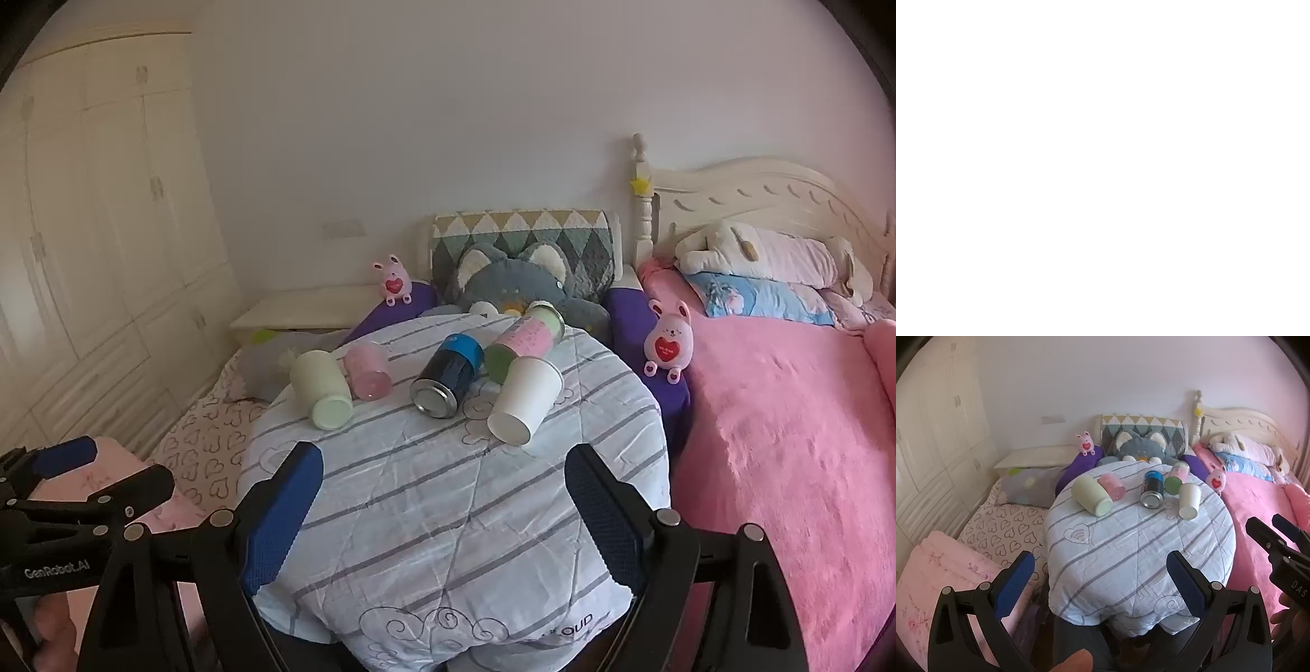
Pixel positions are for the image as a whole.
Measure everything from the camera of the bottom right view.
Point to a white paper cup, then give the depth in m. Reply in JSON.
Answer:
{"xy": [1188, 500], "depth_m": 0.369}

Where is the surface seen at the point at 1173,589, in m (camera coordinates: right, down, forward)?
(0.145, 0.164, 0.256)

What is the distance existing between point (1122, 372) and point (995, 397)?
55.50 inches

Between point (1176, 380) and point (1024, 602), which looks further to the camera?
point (1176, 380)

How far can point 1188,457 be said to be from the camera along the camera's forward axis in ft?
3.20

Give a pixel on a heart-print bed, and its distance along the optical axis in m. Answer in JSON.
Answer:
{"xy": [1000, 527], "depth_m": 0.991}

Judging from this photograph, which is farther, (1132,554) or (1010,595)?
(1132,554)

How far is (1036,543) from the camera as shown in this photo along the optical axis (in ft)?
2.91

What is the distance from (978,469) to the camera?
1.47m

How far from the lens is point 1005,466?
1375 millimetres

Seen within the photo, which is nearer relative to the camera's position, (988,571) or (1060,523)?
(1060,523)

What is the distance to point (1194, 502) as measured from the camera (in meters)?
0.36

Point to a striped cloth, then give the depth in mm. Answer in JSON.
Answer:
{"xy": [1129, 550], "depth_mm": 337}

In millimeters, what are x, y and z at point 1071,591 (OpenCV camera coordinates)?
(-62, 187, 310)

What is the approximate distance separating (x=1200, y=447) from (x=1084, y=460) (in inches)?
39.02

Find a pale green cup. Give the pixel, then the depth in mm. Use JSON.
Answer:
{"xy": [1092, 496], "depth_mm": 401}

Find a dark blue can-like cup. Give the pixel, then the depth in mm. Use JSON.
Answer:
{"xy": [1152, 488], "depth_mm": 405}

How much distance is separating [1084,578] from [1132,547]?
0.13 m

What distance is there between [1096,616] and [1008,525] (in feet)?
3.01

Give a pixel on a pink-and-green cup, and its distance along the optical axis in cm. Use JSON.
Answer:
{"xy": [1176, 477], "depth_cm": 43.4}

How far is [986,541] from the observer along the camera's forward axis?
0.90 m

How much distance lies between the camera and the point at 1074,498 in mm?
443

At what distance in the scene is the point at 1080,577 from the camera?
30.1 centimetres
